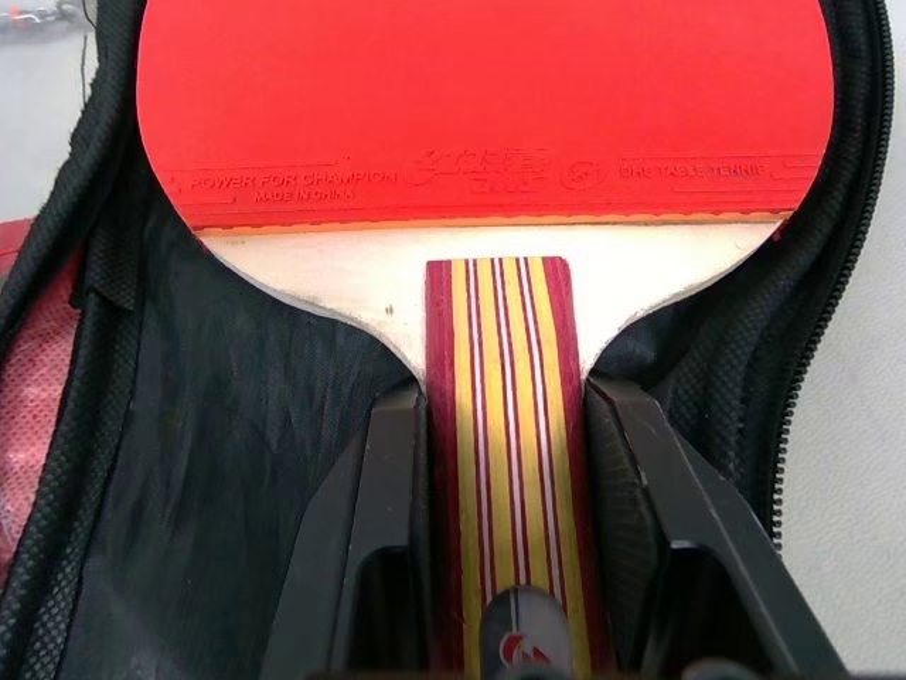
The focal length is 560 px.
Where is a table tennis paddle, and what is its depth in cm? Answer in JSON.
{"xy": [483, 183], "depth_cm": 10.4}
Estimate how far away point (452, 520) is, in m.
0.078
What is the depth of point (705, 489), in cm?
6.4
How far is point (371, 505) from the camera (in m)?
0.064
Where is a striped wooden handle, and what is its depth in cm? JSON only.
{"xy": [504, 383], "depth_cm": 8.8}
